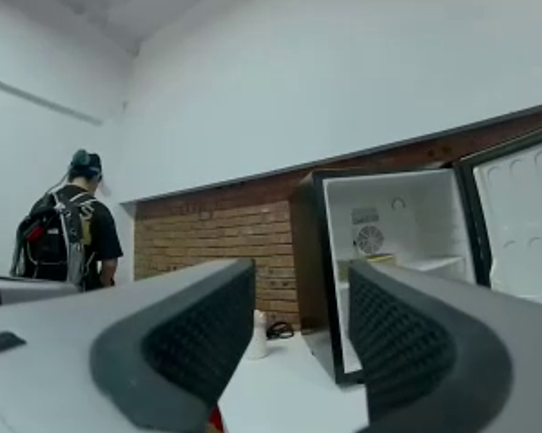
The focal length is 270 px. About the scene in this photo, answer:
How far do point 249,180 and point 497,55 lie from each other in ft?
4.795

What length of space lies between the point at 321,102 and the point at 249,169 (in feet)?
1.834

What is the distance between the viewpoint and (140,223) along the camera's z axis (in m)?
2.299

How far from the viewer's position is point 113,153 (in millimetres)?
2321

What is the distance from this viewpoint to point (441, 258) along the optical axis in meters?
0.701

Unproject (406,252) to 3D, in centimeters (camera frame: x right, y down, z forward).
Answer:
(41.4, 12.9, 80.9)

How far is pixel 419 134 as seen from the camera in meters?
1.027

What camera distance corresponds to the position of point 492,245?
21.78 inches

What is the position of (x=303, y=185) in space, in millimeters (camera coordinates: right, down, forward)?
(82, -76, 692)

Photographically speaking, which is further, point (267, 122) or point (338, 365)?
point (267, 122)

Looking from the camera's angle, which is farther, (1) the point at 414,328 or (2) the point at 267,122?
(2) the point at 267,122

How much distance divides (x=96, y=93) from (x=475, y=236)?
2937 mm

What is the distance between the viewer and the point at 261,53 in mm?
1519

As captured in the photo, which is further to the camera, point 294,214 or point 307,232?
point 294,214

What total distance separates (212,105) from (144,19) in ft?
5.083

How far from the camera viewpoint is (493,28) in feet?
2.563

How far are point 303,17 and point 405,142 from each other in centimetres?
101.7

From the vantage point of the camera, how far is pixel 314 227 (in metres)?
0.620

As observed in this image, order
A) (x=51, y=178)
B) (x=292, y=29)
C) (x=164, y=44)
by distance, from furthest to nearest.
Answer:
(x=164, y=44), (x=51, y=178), (x=292, y=29)

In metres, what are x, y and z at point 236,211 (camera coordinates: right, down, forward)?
(-0.213, -0.030, 1.719)

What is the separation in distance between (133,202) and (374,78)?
2069 millimetres

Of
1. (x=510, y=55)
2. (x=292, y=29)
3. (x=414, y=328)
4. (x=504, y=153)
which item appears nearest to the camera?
(x=414, y=328)

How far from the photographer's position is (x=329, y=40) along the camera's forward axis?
4.115 feet
